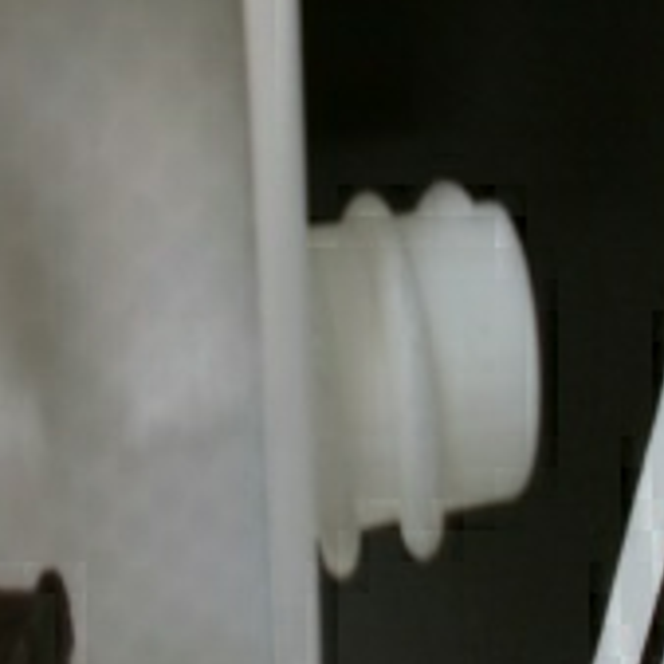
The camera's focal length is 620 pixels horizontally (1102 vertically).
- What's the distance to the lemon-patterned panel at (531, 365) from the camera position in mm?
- lemon-patterned panel not visible
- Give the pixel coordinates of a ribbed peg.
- (438, 414)
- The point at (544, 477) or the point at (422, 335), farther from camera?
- the point at (544, 477)
